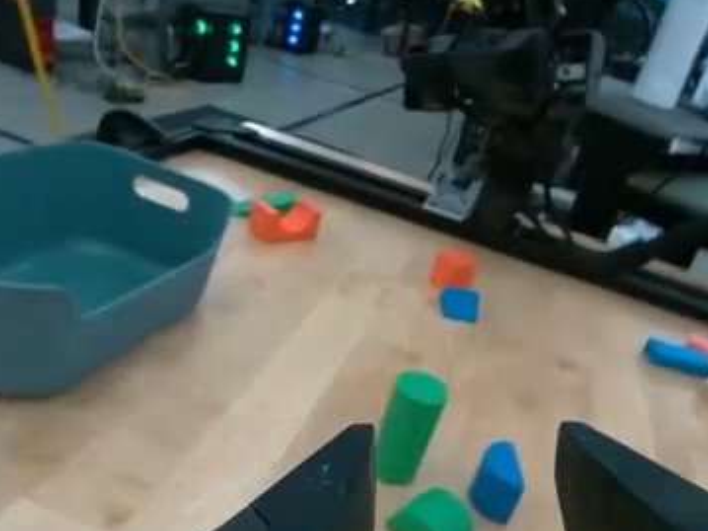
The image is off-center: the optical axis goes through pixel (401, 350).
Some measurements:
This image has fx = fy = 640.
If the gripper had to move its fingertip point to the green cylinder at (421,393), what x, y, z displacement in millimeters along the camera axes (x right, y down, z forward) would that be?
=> (0, 4, 228)
